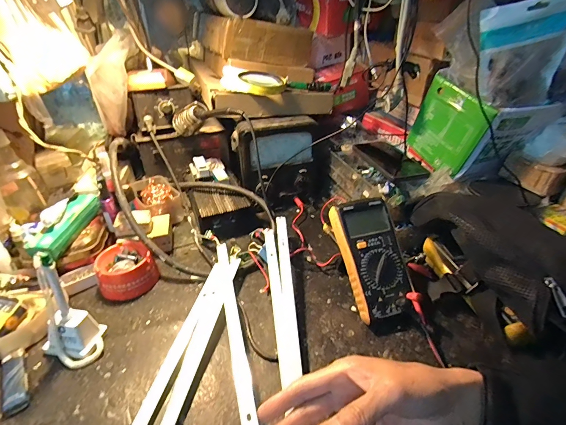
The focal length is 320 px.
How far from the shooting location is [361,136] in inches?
29.19

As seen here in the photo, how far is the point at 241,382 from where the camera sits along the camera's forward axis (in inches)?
12.98

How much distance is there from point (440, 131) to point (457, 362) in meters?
0.36

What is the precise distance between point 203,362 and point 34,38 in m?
0.54

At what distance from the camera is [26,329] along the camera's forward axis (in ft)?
1.32

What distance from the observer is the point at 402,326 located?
0.43 metres

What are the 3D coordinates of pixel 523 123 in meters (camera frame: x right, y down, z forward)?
(0.361, -0.133, 0.480)

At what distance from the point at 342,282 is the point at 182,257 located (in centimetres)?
27.9

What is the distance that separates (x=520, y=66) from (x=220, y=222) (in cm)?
52.5

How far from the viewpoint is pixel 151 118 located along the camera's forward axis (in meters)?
0.65

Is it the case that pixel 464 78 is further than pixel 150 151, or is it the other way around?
pixel 150 151

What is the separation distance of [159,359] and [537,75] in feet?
2.05

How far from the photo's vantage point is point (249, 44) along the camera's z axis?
2.169 feet

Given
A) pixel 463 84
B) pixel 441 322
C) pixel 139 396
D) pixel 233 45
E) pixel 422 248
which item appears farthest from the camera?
pixel 233 45

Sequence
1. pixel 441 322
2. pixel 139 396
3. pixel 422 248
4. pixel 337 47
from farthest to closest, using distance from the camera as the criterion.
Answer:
pixel 337 47 > pixel 422 248 > pixel 441 322 > pixel 139 396

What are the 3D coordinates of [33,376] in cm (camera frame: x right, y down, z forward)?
(-29.3, 19.2, 37.6)

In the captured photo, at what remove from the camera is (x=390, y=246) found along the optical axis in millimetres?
452

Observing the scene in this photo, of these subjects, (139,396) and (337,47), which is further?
(337,47)

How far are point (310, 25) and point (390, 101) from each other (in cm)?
32.9

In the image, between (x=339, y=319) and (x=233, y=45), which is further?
(x=233, y=45)

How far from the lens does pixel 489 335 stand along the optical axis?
42.0cm

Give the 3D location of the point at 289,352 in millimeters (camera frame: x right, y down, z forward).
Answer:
(8, 167, 381)

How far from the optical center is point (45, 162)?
567mm
